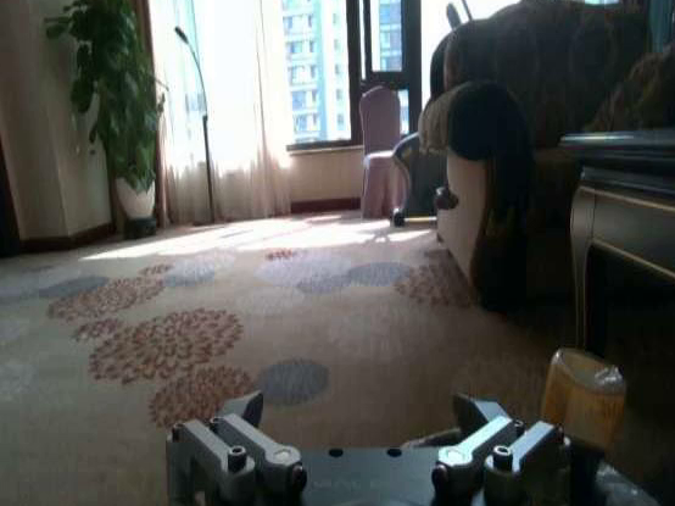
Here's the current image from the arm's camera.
Tell me how far it is between pixel column 363, row 313 and pixel column 139, row 466. Answer in feet. Answer: 3.1
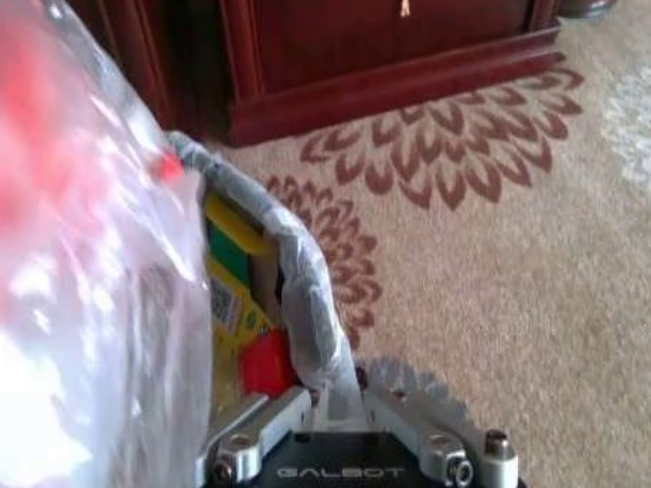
Tell me how far it is between pixel column 621, row 142 and pixel column 221, row 187. Answer in feet. Answer: 2.5
